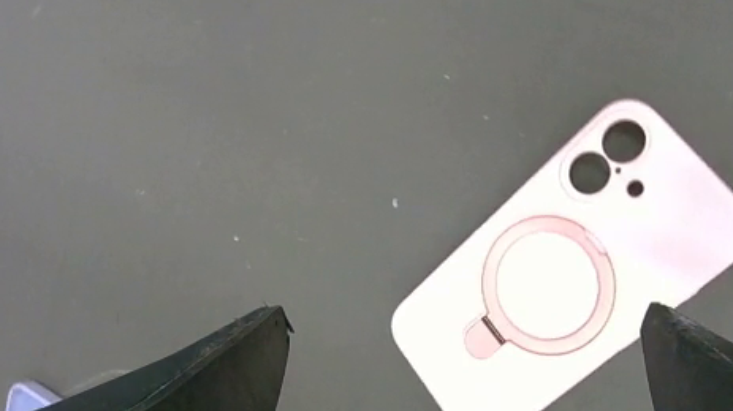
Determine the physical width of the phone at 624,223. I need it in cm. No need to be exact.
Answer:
Around 8 cm, I'd say.
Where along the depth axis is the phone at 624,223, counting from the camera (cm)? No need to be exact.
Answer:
It's roughly 24 cm from the lens.
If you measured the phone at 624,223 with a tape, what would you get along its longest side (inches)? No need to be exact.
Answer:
It comes to about 6 in.
